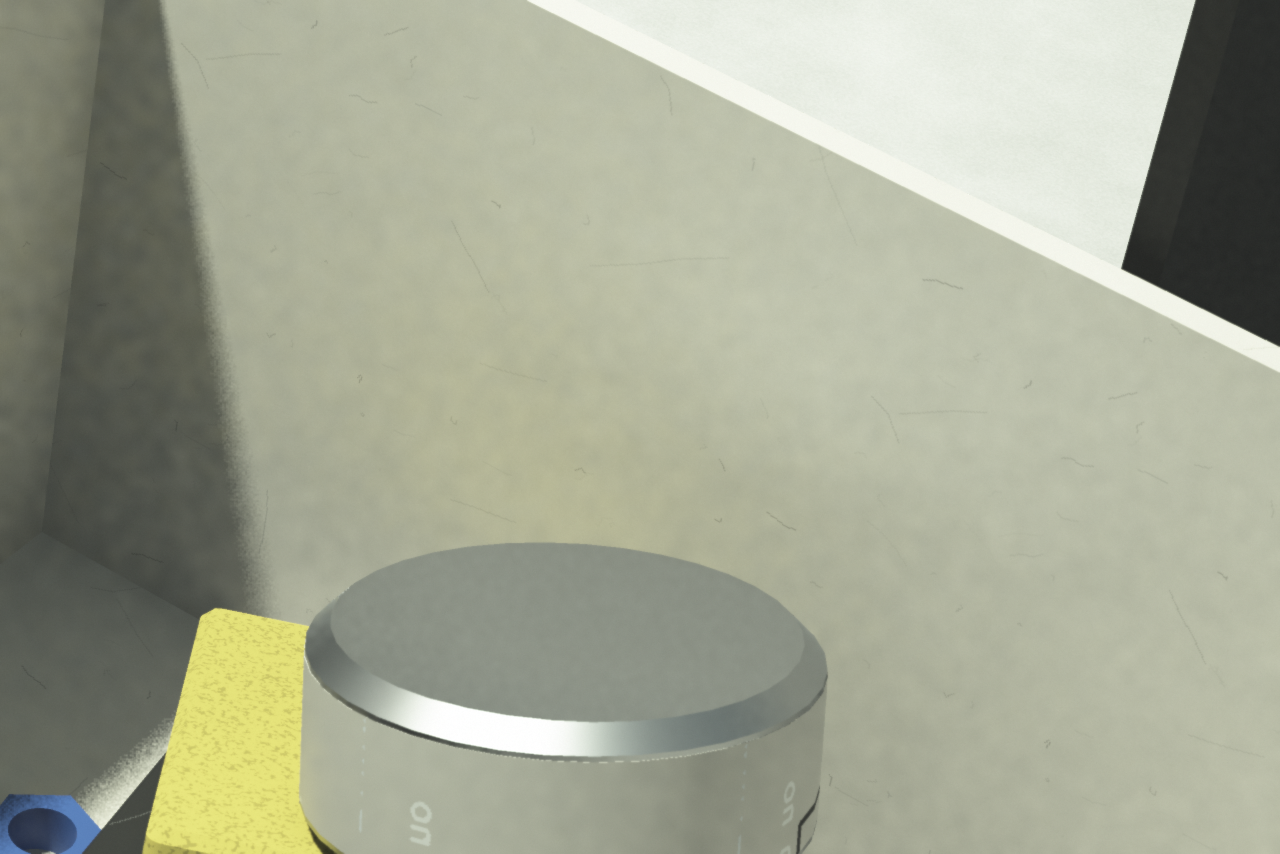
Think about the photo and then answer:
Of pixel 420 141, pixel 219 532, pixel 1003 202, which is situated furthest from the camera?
pixel 1003 202

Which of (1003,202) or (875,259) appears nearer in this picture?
(875,259)

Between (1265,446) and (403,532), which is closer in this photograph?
(1265,446)

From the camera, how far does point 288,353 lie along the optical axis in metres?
0.94

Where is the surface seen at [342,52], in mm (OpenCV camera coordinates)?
(-52, -65, 896)

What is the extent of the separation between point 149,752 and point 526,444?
0.10m

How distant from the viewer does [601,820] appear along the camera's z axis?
797 millimetres

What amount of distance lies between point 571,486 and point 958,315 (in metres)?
0.10

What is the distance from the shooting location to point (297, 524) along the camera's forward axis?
0.96m

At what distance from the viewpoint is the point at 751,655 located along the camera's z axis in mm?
824

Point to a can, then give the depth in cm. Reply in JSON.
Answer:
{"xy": [560, 708], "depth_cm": 80.0}

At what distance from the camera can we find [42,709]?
0.96 metres

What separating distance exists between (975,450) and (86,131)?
185mm

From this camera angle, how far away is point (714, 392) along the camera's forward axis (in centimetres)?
88.6

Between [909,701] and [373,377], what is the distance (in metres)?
0.12

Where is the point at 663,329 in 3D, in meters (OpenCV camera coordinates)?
(0.004, -0.017, 0.886)

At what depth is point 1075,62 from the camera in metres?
1.19

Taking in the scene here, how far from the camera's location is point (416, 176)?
0.90 m
